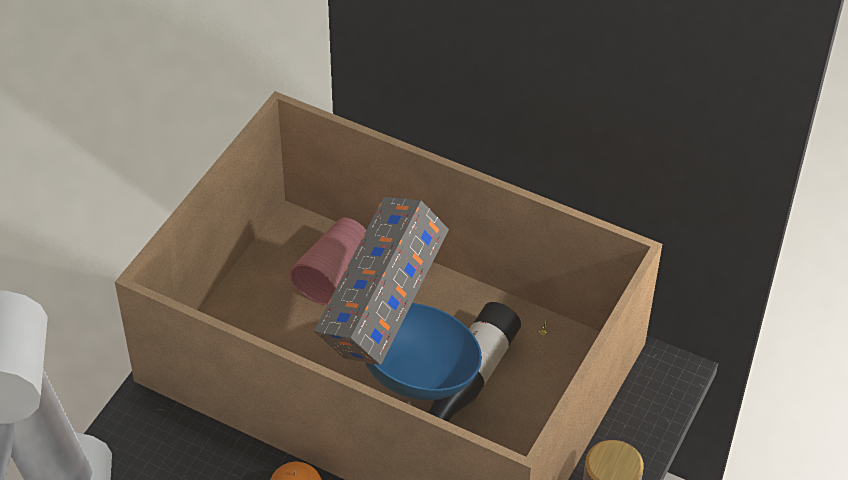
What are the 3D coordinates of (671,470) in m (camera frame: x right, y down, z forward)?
(0.434, 0.404, 3.089)

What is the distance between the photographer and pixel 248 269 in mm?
2581

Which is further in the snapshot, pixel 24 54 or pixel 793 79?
pixel 24 54

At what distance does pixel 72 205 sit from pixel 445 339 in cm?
131.3

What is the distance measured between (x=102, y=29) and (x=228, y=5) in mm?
279

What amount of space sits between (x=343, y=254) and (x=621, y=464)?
528 mm

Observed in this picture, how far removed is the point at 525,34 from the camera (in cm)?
250.7

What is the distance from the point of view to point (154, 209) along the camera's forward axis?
137.26 inches

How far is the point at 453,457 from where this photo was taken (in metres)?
2.175

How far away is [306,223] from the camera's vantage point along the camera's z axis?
264.0cm

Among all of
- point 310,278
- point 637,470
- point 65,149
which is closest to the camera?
point 637,470

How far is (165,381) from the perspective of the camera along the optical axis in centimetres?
240.7

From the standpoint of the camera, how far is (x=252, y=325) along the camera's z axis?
8.248ft

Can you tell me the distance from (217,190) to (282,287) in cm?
20.1

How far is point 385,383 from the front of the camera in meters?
2.302

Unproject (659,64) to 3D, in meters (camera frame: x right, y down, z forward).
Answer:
(0.324, -0.242, 2.425)

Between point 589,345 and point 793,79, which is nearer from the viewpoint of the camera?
point 793,79
